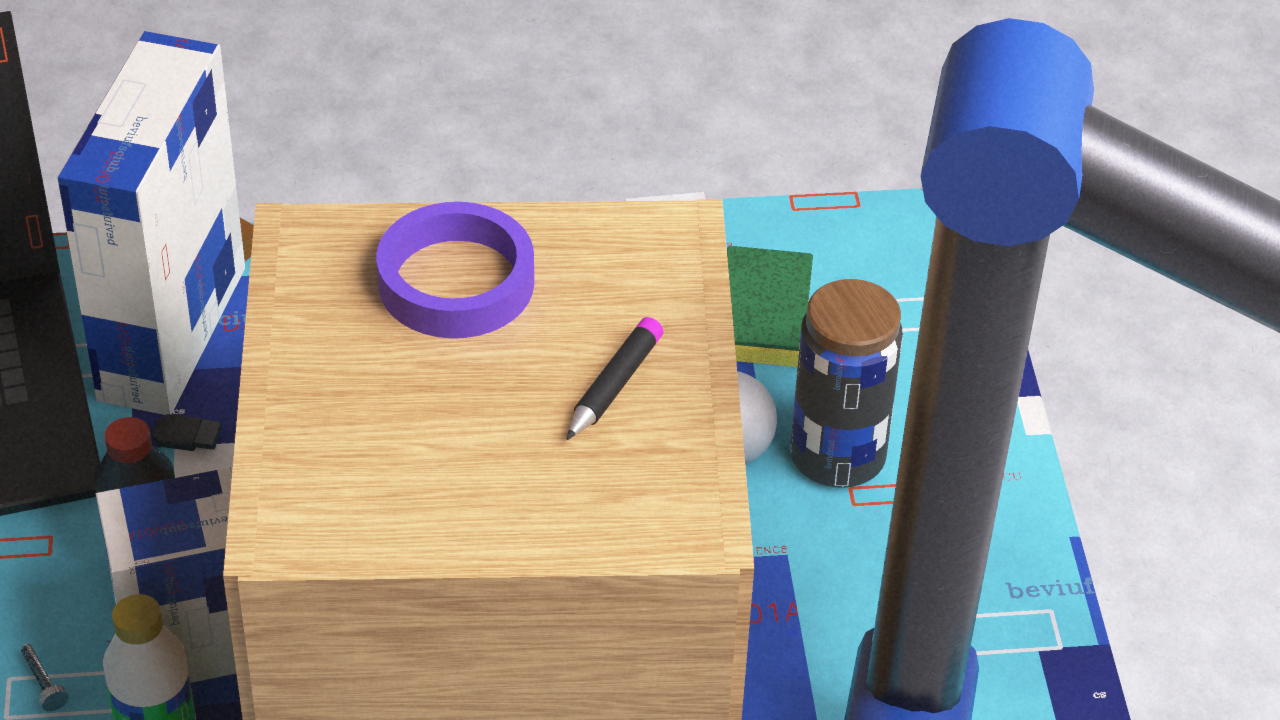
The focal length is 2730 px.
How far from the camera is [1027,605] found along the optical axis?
6.334 feet

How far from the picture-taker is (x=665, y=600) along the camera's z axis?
1563 mm

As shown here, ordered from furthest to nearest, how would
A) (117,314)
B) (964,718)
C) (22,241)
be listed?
1. (22,241)
2. (117,314)
3. (964,718)

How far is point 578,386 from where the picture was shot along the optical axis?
164.7 centimetres

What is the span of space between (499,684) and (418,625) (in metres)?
0.073

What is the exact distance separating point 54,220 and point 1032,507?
4.724 ft

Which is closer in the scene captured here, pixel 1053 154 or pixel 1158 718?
pixel 1053 154

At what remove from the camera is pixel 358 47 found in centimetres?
327.2

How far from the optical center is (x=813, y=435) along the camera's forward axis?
77.44 inches

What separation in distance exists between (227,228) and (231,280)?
5.2cm

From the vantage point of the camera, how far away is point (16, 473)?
6.490 feet

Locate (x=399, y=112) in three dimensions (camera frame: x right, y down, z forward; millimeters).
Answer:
(-281, -289, 3192)

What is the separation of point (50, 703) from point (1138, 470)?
1.352m

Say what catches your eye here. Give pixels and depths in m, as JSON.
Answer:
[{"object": "sponge", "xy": [768, 303], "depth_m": 2.099}, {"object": "box", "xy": [154, 221], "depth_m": 1.918}]

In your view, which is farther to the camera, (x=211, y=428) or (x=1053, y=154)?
(x=211, y=428)

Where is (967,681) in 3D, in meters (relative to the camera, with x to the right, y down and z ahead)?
(0.208, 0.204, 1.736)

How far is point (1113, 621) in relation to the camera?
2.690 meters

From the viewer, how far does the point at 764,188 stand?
3.116 meters
